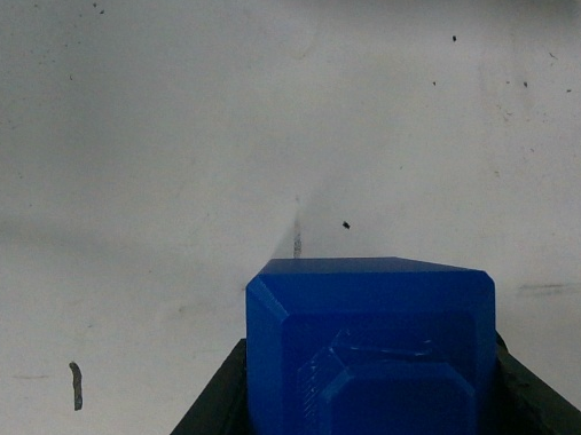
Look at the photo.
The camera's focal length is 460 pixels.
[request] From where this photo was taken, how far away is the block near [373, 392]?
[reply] 66 mm
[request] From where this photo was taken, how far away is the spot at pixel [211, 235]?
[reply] 151 mm
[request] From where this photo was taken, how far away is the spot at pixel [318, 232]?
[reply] 153 mm
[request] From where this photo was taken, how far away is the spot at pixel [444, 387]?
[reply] 67 mm
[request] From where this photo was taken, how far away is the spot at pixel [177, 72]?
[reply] 154 mm
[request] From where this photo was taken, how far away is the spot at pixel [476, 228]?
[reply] 156 mm
